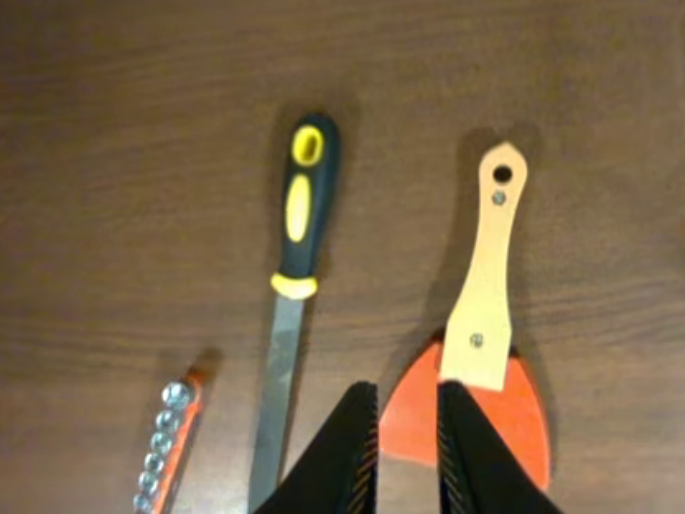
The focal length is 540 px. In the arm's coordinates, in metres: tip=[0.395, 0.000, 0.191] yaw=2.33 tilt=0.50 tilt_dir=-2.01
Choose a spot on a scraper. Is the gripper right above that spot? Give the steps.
Scraper: at (484, 274)
Going straight down, the gripper lands at: (480, 286)
Error right in the picture: about 0.002 m
Error up in the picture: about 0.006 m
Picture right, in the arm's axes = (cos(yaw), sin(yaw)) = (cos(2.33), sin(2.33)) = (-0.688, 0.725)
Picture up, in the arm's axes = (-sin(yaw), cos(yaw)) = (-0.725, -0.688)
Move = error right * picture right + error up * picture up = 0.002 * (-0.688, 0.725) + 0.006 * (-0.725, -0.688) = (-0.006, -0.003) m
Goal = tip + move = (0.395, 0.000) + (-0.006, -0.003) = (0.389, -0.003) m
Distance to move = sqrt((-0.006)^2 + (-0.003)^2) = 0.007 m
Lined up (within 0.02 m)? 0.007 < 0.02, so yes
